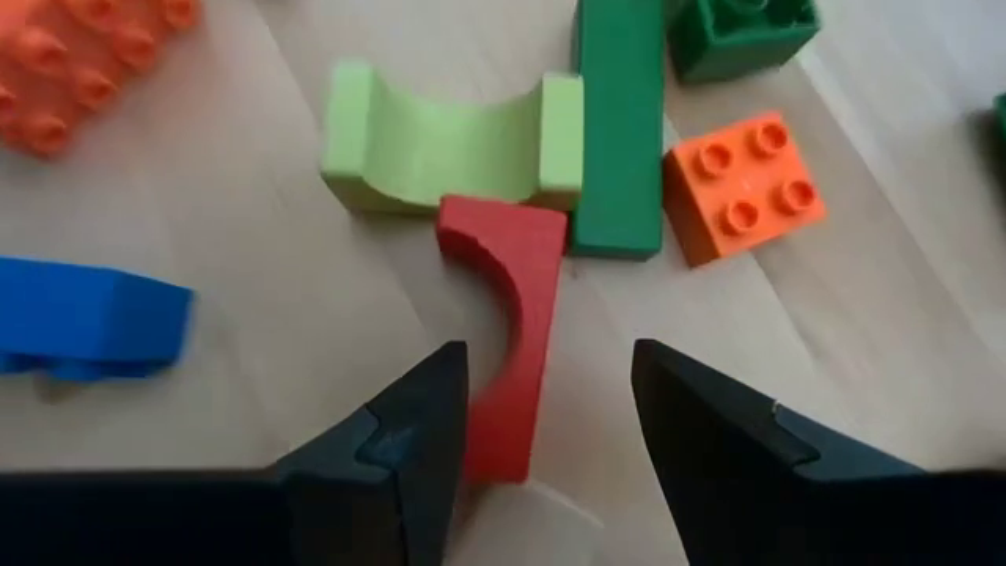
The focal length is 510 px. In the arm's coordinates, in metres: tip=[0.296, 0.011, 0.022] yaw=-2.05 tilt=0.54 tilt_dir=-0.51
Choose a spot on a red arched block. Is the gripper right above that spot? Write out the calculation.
Red arched block: at (511, 354)
Spot straight below the gripper: (553, 371)
Error right in the image ≈ -0.009 m
Error up in the image ≈ 0.004 m
Image right, in the arm's axes = (cos(yaw), sin(yaw)) = (cos(-2.05), sin(-2.05)) = (-0.461, -0.887)
Image up, in the arm's axes = (-sin(yaw), cos(yaw)) = (0.887, -0.461)
Move = error right · image right + error up · image up = -0.009 · (-0.461, -0.887) + 0.004 · (0.887, -0.461) = (0.008, 0.006) m
Target = tip + move = (0.296, 0.011) + (0.008, 0.006) = (0.304, 0.017) m
Distance to move = √(0.008² + 0.006²) = 0.010 m
Lined up (within 0.02 m)? 0.010 < 0.02, so yes
